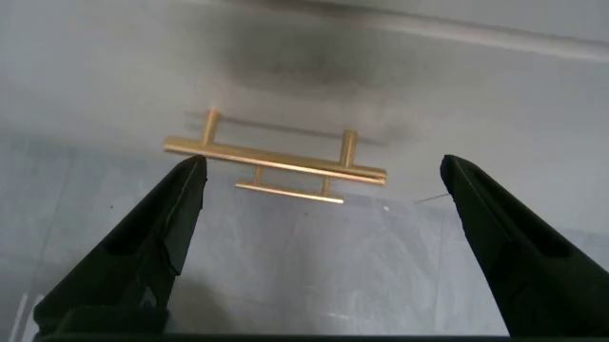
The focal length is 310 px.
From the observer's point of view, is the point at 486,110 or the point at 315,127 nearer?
the point at 486,110

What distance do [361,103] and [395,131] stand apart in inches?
2.11

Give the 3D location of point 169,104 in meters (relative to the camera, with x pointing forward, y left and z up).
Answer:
(0.246, 0.105, 0.053)

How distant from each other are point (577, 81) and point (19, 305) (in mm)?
877

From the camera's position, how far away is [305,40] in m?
0.14

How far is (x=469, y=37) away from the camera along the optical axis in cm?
12.5

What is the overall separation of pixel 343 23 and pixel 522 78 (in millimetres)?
92

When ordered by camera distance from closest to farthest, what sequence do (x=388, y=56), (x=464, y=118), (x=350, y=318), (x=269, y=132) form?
1. (x=388, y=56)
2. (x=464, y=118)
3. (x=269, y=132)
4. (x=350, y=318)

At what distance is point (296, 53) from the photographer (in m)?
0.15

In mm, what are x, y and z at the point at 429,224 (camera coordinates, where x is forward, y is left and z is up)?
(647, -265, -112)

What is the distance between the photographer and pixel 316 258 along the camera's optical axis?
631 mm

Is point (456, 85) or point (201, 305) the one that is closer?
point (456, 85)

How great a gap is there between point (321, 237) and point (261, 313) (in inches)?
7.39

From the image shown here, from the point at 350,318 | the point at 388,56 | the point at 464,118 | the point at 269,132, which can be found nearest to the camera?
the point at 388,56

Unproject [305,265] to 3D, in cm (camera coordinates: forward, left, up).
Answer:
(62.8, -0.7, -19.2)

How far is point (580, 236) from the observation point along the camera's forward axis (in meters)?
0.65

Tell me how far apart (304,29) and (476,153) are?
0.607 ft

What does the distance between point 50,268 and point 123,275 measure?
2.399ft

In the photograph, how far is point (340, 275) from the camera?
0.63 m

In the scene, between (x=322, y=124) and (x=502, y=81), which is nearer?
(x=502, y=81)

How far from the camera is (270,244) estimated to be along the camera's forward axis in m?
0.63

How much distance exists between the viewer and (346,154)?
0.24 meters

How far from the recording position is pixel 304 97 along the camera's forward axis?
0.20 meters
